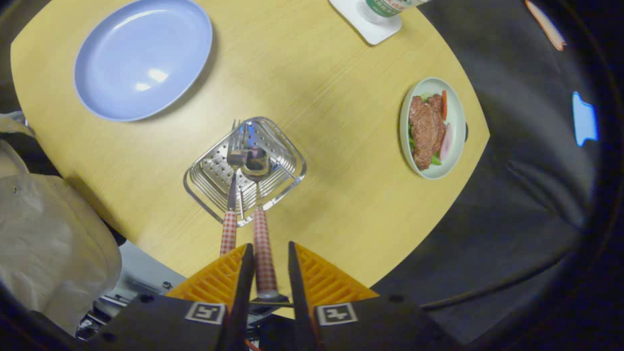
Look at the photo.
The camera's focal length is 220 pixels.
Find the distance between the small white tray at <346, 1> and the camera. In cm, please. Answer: Roughly 26.0cm from the viewpoint.
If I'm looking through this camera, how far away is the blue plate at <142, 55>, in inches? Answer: Somewhere near 7.4in.
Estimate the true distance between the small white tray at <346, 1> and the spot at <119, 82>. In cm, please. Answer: Roughly 39.8cm.
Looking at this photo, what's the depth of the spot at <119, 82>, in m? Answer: Around 0.187m.
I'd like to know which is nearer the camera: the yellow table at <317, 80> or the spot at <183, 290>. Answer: The spot at <183, 290> is closer to the camera.
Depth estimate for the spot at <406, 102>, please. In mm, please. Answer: Depth: 314mm.
